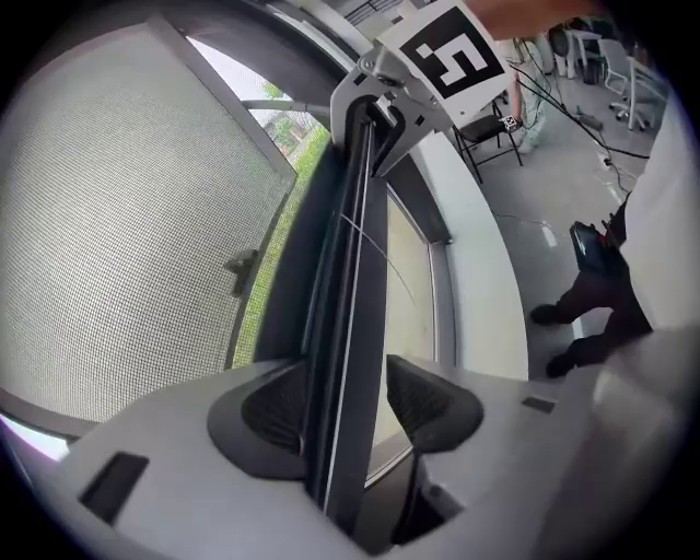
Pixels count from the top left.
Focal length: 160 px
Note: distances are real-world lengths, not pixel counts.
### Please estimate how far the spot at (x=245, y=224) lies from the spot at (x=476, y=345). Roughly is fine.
The direct distance between the spot at (x=245, y=224) and the spot at (x=476, y=345) works out to 91 cm.

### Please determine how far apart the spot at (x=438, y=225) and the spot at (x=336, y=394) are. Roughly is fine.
As the crow flies, the spot at (x=438, y=225) to the spot at (x=336, y=394) is 81 cm.

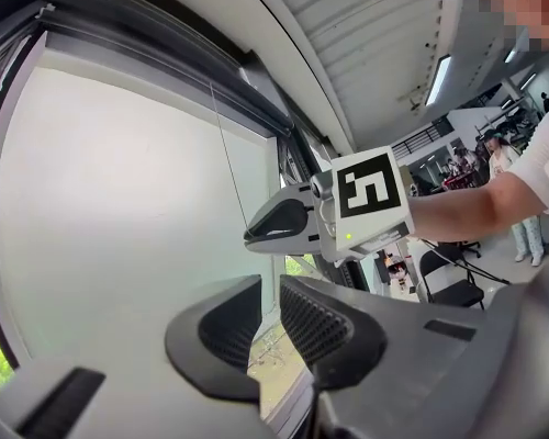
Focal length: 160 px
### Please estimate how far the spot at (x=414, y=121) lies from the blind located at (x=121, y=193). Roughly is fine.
The direct distance between the spot at (x=414, y=121) and the blind located at (x=121, y=193) works out to 526 cm.

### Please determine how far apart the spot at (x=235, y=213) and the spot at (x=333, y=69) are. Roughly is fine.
As the crow flies, the spot at (x=235, y=213) to the spot at (x=333, y=69) is 201 cm.

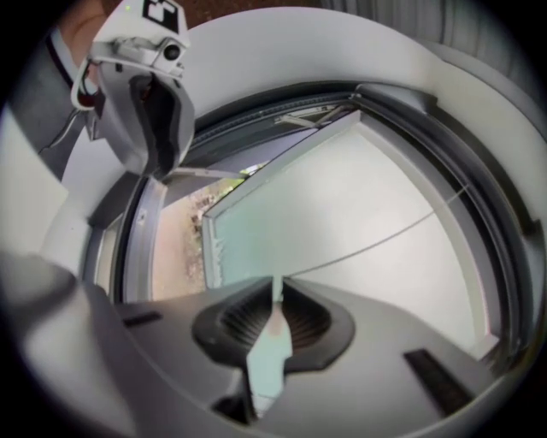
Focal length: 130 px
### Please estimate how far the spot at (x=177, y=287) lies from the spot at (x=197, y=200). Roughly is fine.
The direct distance between the spot at (x=177, y=287) and the spot at (x=197, y=200) works out to 138 cm.

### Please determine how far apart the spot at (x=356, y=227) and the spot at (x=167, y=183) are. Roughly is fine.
As the crow flies, the spot at (x=356, y=227) to the spot at (x=167, y=183) is 65 cm.

